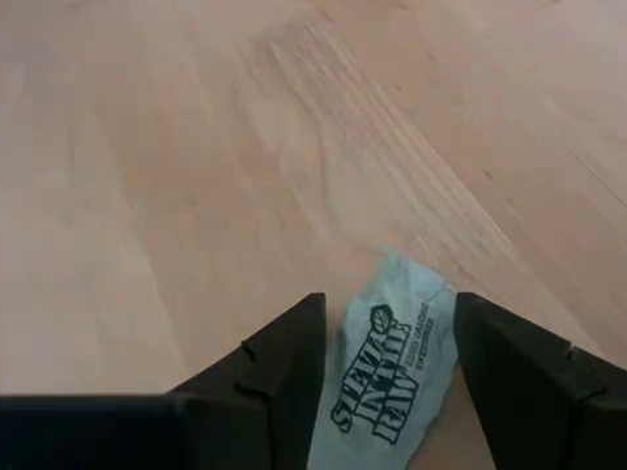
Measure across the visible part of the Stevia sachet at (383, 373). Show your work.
True span ≈ 2.8 cm
Endpoints: (334, 355), (445, 397)
Span in the image = sqrt((445 - 334)^2 + (397 - 355)^2) = 119 px
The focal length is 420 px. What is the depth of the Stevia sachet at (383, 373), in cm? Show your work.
Depth = focal length * true span / span in the image = 420 * 2.8 / 119 = 9.9 cm
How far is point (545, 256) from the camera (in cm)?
11.4
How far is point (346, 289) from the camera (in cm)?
11.2
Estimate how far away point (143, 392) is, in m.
0.103
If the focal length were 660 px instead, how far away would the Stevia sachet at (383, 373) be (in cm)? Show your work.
Depth = focal length * true span / span in the image = 660 * 2.8 / 119 = 15.5 cm
